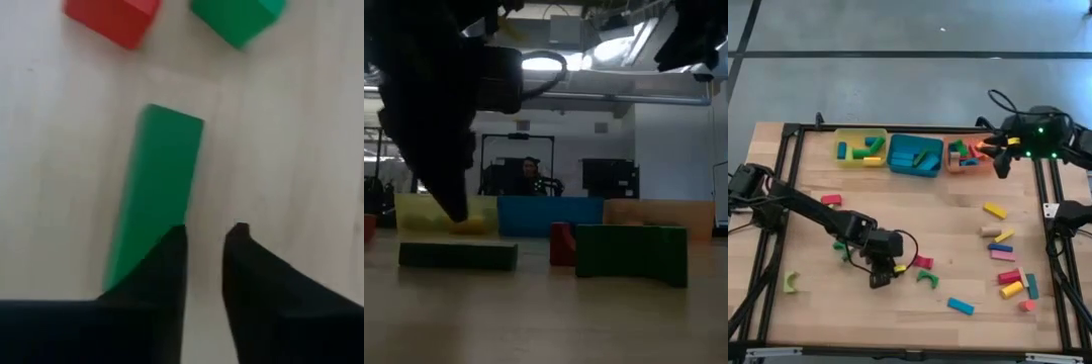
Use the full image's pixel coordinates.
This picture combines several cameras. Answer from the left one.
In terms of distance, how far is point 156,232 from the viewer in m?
0.12

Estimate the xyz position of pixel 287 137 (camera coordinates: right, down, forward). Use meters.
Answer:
(0.052, -0.022, 0.164)

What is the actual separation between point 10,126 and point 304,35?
144 millimetres

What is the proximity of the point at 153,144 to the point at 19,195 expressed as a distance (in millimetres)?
53

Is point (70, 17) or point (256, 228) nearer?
point (70, 17)

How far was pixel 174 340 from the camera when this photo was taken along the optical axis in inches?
2.40

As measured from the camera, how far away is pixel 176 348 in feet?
0.22

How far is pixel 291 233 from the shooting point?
16.6cm

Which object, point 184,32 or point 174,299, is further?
point 184,32

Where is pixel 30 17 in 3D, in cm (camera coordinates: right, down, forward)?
(-5.6, -6.1, 11.7)

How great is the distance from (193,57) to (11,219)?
10.0cm

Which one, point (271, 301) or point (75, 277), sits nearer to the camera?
point (271, 301)

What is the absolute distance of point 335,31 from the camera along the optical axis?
17.5cm

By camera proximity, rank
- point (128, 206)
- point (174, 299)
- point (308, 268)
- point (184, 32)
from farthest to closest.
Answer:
point (308, 268) → point (184, 32) → point (128, 206) → point (174, 299)

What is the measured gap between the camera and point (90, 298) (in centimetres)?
12.8

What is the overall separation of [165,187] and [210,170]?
36 mm

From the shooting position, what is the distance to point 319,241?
173 mm

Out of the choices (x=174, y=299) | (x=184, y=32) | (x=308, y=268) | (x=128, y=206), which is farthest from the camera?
(x=308, y=268)

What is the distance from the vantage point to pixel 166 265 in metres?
0.07

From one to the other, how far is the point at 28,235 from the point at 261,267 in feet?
0.29

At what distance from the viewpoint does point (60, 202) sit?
12.3 cm

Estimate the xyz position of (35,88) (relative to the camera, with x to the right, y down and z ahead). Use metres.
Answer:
(-0.054, -0.035, 0.119)
